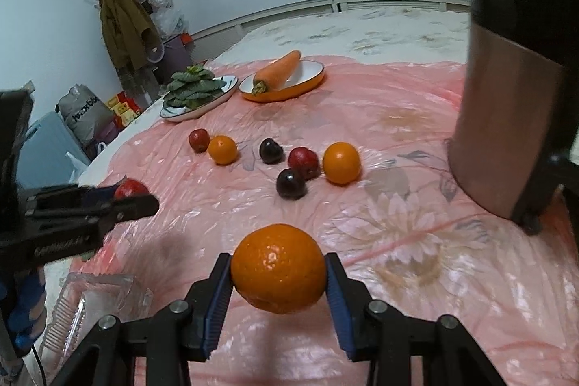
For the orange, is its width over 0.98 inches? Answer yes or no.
yes
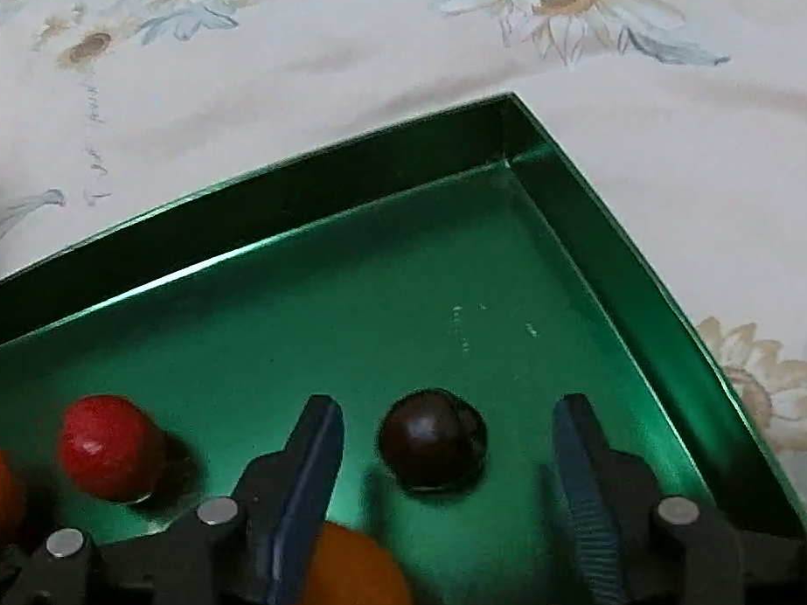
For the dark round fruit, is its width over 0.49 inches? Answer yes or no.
yes
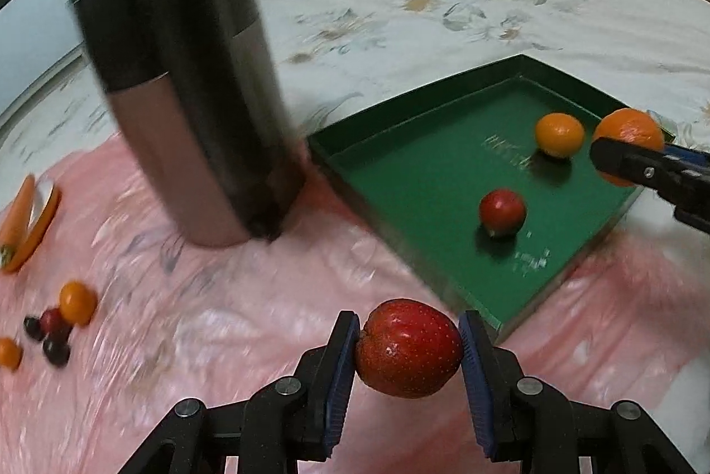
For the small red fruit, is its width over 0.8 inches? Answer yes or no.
yes
